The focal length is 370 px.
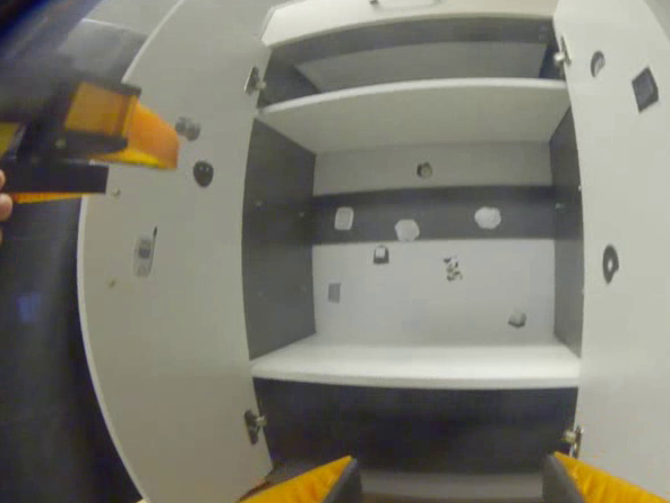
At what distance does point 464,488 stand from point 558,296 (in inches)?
17.07

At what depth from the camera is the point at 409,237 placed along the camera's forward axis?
728mm

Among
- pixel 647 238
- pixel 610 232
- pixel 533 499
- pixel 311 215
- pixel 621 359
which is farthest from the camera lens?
pixel 311 215

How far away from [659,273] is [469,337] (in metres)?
0.516

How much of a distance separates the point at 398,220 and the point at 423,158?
0.158 m

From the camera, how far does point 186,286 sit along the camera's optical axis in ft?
1.372

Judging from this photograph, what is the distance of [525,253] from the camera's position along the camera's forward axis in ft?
2.106

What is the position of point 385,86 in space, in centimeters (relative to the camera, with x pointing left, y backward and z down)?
(-5.5, -50.6, -28.5)

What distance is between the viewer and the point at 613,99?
0.806 ft

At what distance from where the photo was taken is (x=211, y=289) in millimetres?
464

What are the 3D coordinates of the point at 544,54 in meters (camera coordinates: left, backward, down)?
(-0.347, -0.530, -0.456)

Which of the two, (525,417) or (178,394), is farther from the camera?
(525,417)

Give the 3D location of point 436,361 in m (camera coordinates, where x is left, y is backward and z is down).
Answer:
(-0.147, -0.504, 0.186)

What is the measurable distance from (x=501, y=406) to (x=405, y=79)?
82.4 cm

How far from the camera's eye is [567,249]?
530 millimetres

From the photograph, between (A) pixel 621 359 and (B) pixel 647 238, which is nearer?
(B) pixel 647 238

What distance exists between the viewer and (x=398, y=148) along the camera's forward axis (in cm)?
74.3

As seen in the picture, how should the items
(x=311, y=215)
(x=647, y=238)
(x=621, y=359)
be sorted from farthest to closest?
(x=311, y=215) > (x=621, y=359) > (x=647, y=238)

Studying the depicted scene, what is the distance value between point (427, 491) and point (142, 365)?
0.413 m

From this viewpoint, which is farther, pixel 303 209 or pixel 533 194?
pixel 303 209

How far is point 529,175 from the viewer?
651 mm

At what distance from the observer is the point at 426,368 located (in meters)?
0.472

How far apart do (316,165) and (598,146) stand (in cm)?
58.8
